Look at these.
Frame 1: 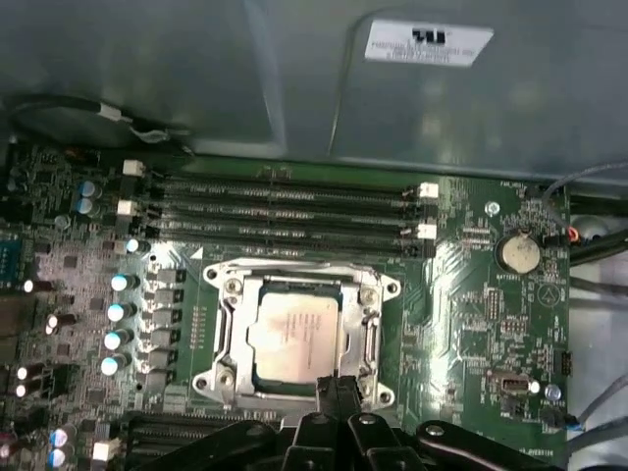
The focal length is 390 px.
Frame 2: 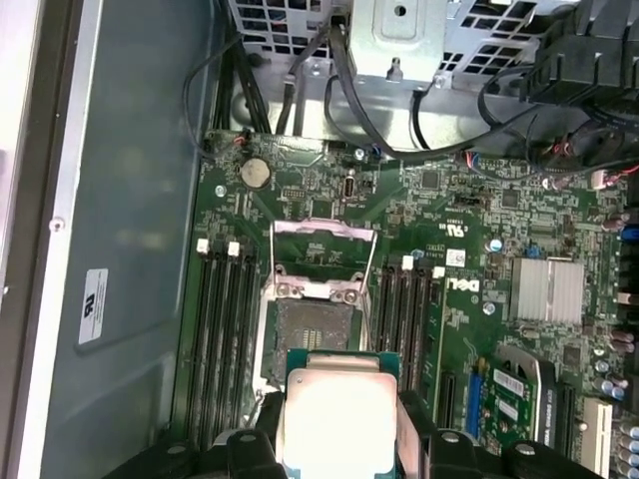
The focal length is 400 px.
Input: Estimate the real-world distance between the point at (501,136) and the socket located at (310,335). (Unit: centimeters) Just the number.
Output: 20.2
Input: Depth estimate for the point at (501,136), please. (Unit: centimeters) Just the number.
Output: 29.3
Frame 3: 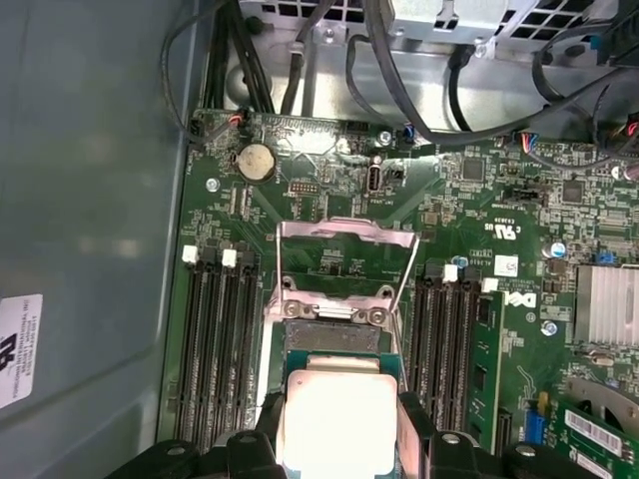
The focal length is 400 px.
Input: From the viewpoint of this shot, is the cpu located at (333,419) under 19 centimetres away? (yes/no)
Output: yes
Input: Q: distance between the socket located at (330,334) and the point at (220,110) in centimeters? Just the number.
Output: 13.9
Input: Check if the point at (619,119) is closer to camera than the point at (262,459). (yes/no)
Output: no
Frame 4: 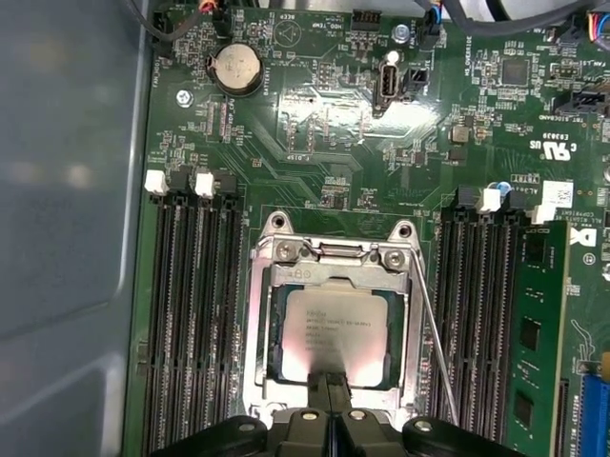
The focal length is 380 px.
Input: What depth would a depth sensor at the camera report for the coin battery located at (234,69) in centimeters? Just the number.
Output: 16.3
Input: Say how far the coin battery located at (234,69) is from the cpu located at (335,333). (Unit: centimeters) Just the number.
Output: 12.2
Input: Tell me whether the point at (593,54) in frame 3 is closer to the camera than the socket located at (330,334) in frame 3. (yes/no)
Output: no
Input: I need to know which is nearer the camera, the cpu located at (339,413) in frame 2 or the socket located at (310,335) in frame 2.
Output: cpu
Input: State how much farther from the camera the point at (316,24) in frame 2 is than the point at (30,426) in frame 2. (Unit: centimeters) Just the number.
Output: 12.8
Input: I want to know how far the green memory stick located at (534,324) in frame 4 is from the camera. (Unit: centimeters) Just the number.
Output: 14.6
